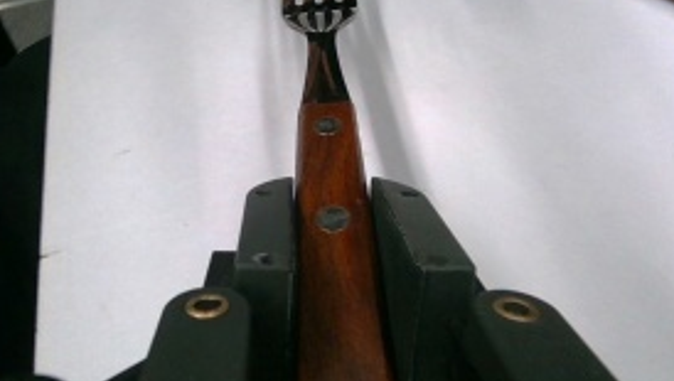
- Please report the distance between the lens and pixel (50, 102). No need to be exact.
- 0.20 m
- Please tell me the depth of pixel (387, 94) as seen from the camera. No need to be exact.
- 0.19 m
- checking depth order, pixel (643, 1) or pixel (126, 298) nearer the camera?
- pixel (126, 298)
- What is the direct line distance between pixel (638, 352) and pixel (126, 298)? No need to be exact.
- 0.15 m
